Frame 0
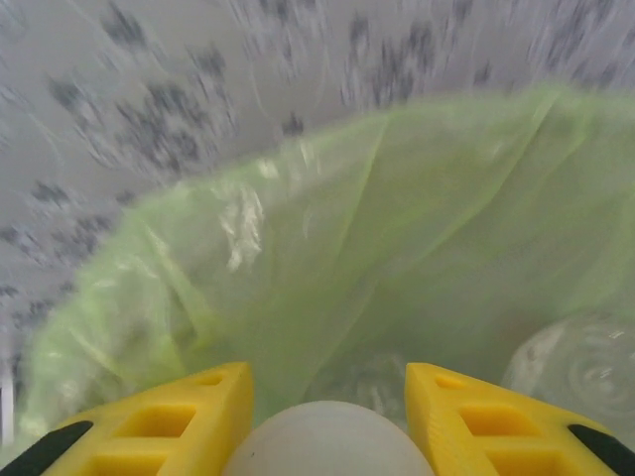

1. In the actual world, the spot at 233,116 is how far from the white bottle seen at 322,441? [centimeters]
I'd say 14.7 cm.
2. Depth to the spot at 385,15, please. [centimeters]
Maybe 16.4 cm.
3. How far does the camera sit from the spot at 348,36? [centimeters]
16.5 cm, roughly.
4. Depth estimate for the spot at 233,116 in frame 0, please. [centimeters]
I'd say 17.7 cm.
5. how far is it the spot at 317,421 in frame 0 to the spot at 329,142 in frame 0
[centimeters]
That's roughly 16.4 cm.
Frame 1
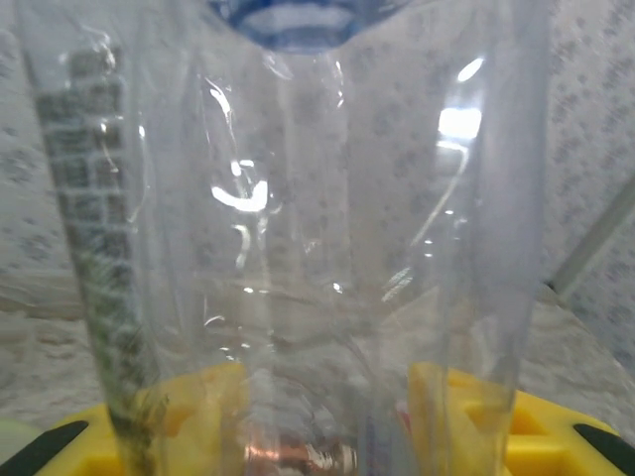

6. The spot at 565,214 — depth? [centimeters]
That's 77.1 cm.
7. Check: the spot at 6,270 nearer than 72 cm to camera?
Yes
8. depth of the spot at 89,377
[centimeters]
Depth: 45.7 cm.
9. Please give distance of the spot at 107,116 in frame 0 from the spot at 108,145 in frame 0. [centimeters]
~1.5 cm
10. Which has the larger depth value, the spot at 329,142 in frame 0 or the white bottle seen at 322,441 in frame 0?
Probably the spot at 329,142 in frame 0.
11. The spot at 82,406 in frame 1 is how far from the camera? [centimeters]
43.0 cm, roughly.
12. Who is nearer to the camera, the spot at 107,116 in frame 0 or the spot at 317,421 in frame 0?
Looks like the spot at 317,421 in frame 0.
